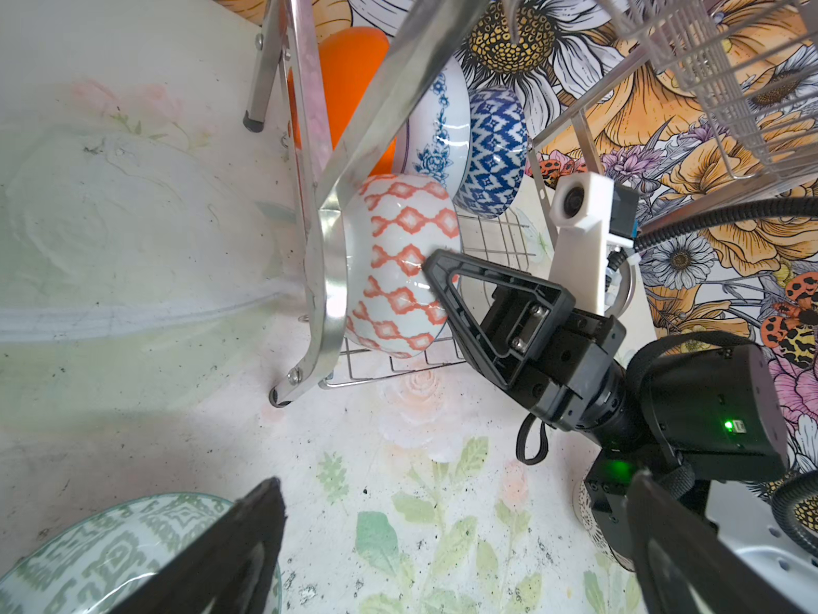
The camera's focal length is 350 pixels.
**Question:** Which way is the blue diamond bowl seen at x=492, y=146 from the fingertips, left or right, and how far in m?
**Answer:** right: 0.034

**Question:** Does the orange-white bowl seen at x=398, y=259 appear on the left or right relative to the tool tip?
**Answer:** left

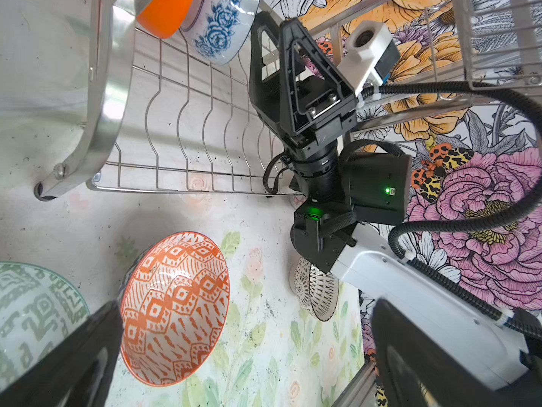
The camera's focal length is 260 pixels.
**Question:** Which way is the plain orange bowl seen at x=169, y=3 from the fingertips, left or right, and how far in m?
**Answer:** left: 0.058

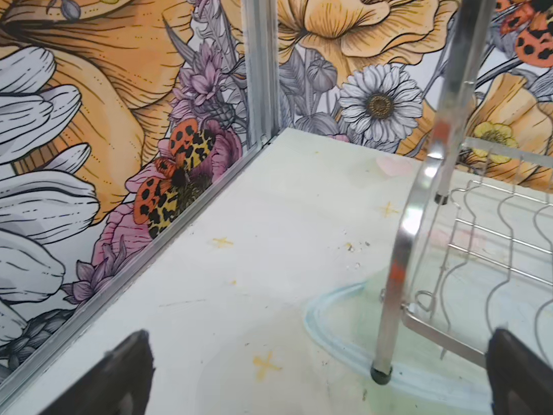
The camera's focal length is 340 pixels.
**Question:** Which way is the rack leg seen at x=405, y=244 from the fingertips, left or right, and how far in m?
**Answer:** right: 0.054

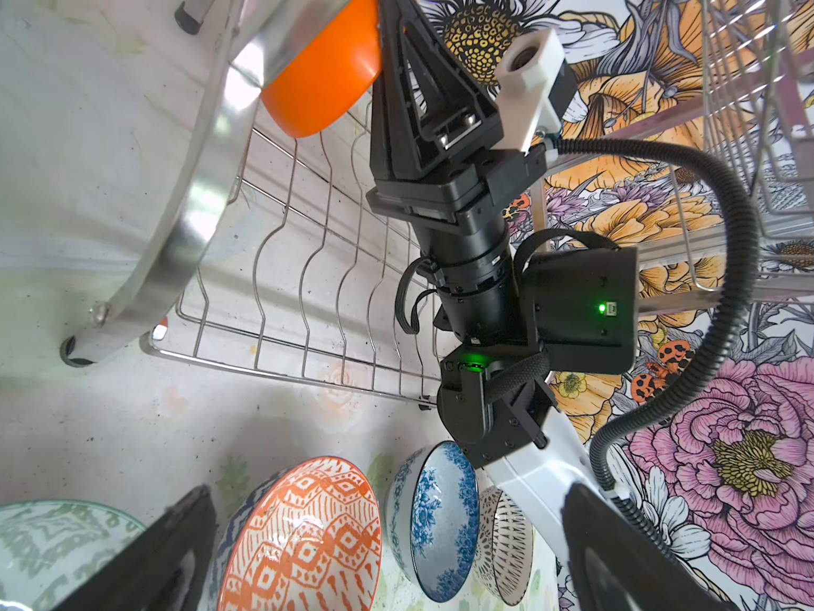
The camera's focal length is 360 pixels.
**Question:** Which way is the dish rack seen at x=193, y=219 from the fingertips, left or right, and how far in m?
**Answer:** left: 0.055

